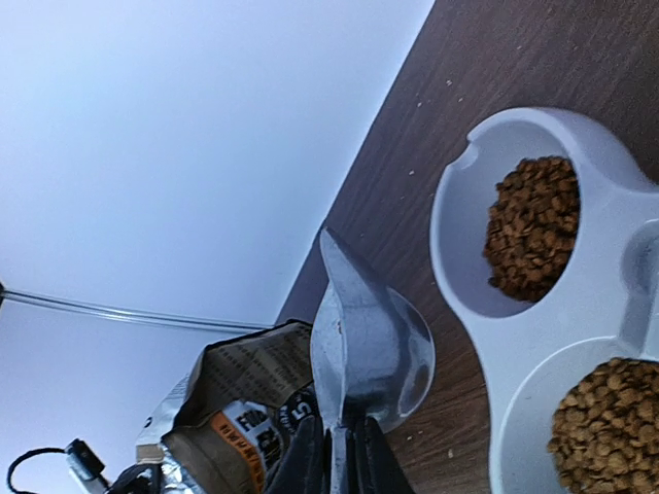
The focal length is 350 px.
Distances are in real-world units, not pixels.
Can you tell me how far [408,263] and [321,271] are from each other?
0.297 meters

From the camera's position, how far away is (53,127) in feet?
1.519

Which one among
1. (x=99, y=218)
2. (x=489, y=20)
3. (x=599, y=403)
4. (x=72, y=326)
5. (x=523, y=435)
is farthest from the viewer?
(x=72, y=326)

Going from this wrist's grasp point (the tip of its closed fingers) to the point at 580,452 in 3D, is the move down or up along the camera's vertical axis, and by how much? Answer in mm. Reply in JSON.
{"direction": "down", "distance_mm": 57}

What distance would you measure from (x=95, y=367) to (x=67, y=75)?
794 mm

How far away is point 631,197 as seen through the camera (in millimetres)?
111

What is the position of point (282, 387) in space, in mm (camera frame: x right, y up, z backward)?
(-59, -162, -372)

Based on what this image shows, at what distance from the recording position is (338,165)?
2.021 ft

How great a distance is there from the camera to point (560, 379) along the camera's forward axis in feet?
0.483

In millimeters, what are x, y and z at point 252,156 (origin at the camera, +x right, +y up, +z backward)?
(-143, 153, -585)

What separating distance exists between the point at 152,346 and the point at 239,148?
2.314ft

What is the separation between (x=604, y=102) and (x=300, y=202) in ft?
1.870

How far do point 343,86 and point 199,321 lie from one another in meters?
0.834

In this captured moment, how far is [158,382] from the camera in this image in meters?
0.863

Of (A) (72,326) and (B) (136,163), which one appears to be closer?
(B) (136,163)

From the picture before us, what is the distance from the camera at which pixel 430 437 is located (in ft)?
0.934

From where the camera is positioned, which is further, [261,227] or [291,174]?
[261,227]

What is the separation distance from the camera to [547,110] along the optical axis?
164 mm

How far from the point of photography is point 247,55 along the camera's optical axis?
441 millimetres

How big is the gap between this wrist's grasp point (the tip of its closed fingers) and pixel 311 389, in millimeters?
313

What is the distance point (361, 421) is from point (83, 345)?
3.584 feet

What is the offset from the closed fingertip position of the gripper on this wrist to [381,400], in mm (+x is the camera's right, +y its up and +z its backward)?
(11, 11, 2)

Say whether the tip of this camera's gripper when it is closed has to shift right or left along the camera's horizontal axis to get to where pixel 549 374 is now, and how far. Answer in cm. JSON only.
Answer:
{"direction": "right", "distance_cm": 10.8}

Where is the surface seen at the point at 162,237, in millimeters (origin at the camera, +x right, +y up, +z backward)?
(-388, 17, -721)

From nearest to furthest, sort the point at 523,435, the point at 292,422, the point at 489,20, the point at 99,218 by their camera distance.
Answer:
the point at 523,435 < the point at 489,20 < the point at 292,422 < the point at 99,218

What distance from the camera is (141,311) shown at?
96.2 centimetres

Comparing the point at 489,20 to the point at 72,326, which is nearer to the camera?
the point at 489,20
